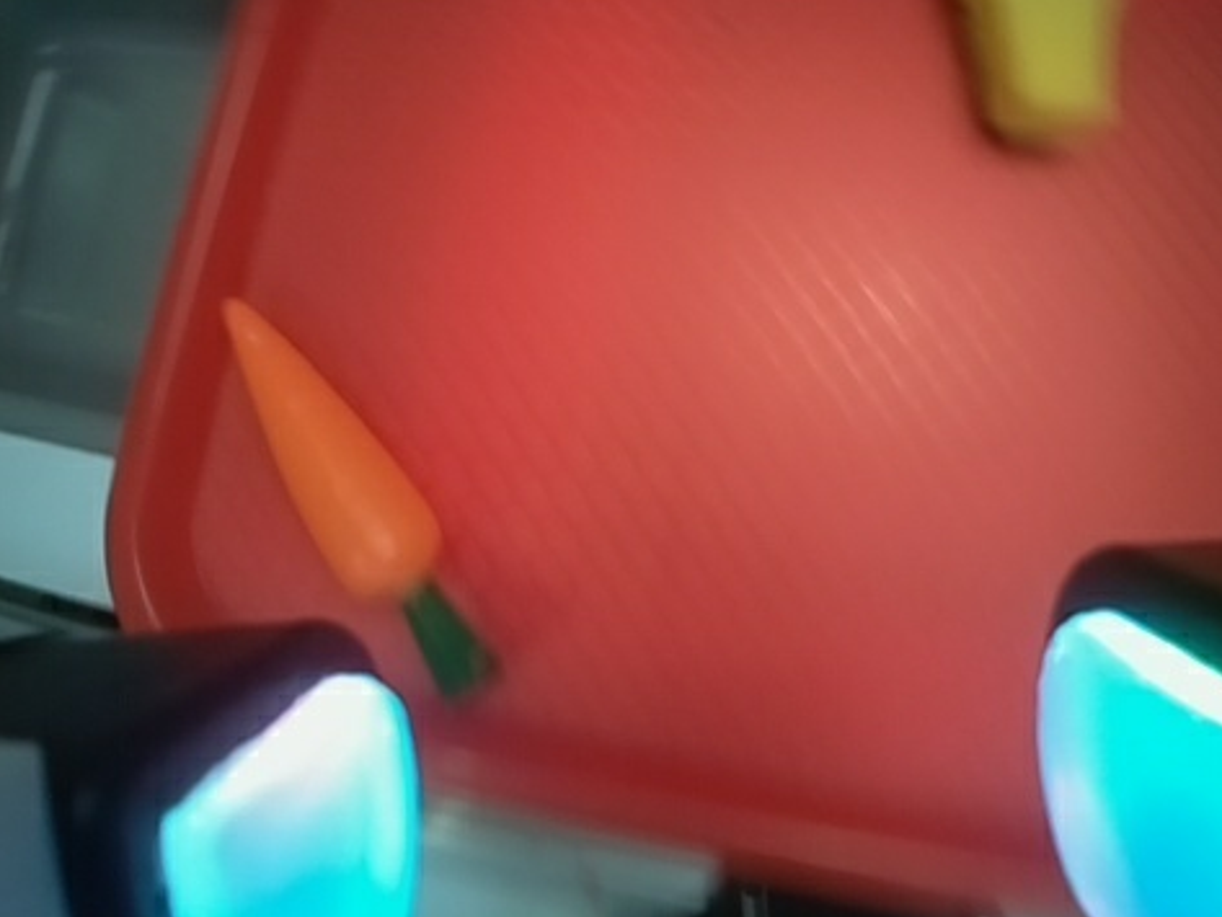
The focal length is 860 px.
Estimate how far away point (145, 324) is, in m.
0.250
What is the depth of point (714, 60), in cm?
25.0
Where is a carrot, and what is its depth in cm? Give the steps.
Position in the image: (375, 530)
Opposite edges: (305, 527), (394, 461)
Size in pixels = √((394 - 305)² + (527 - 461)²) = 111 px
Physical size ≈ 2.8 cm
Distance = focal length × physical size / size in pixels = 860 × 2.8 / 111 = 21.7 cm
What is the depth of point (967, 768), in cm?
22.5
